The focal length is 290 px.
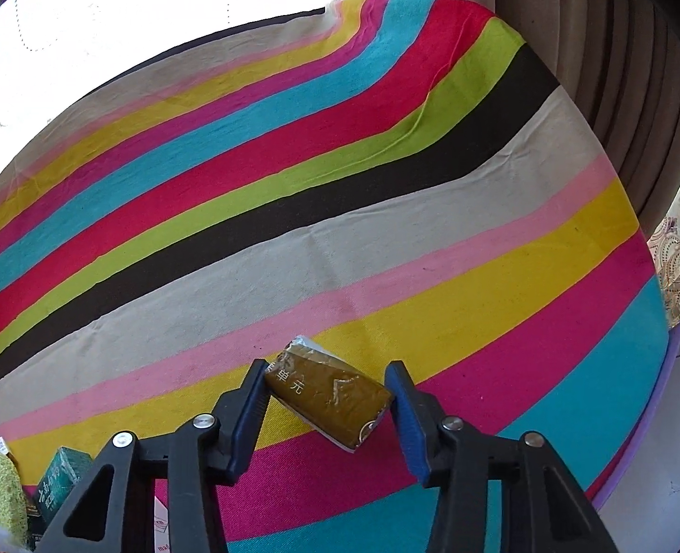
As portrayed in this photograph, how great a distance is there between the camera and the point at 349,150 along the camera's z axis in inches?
9.97

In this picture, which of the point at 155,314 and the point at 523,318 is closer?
the point at 523,318

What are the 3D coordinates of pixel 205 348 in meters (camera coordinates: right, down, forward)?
(-0.076, 0.040, 0.148)

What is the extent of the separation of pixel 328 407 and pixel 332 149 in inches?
9.09

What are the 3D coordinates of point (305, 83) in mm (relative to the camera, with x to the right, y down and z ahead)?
(-38, -236, 296)

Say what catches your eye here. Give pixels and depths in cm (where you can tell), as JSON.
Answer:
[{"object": "small olive-brown packet", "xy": [329, 396], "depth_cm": 10.0}, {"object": "purple bin", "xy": [646, 505]}, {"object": "green sponge", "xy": [1, 487]}]

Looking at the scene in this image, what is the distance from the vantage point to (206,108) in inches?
11.54

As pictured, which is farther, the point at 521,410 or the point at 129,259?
the point at 129,259

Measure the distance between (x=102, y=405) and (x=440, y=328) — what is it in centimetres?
21.3

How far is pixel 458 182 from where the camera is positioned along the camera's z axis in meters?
0.218

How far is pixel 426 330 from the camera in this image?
144mm

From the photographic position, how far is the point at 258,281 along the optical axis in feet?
0.570

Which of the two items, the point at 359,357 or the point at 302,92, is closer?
the point at 359,357

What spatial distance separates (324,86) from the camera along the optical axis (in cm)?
29.0

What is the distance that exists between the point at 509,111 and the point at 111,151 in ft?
1.459

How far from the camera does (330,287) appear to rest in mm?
166

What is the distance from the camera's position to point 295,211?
21.2 centimetres

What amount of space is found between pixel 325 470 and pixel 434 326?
89 millimetres
